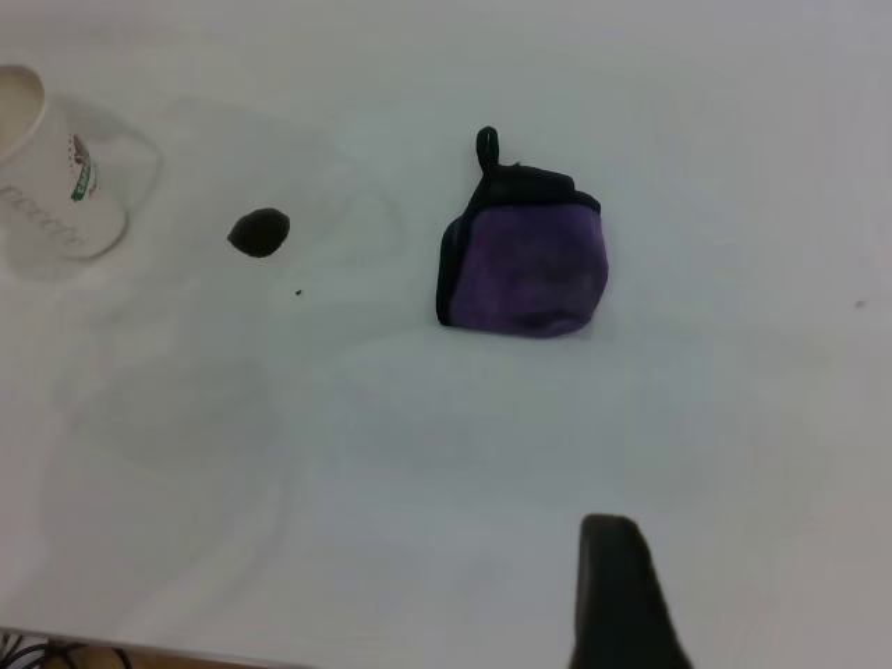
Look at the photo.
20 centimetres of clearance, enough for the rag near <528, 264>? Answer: Yep
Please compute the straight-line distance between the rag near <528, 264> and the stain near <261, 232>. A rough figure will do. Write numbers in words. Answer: Twenty centimetres
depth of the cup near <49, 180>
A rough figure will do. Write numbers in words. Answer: Fifty-six centimetres
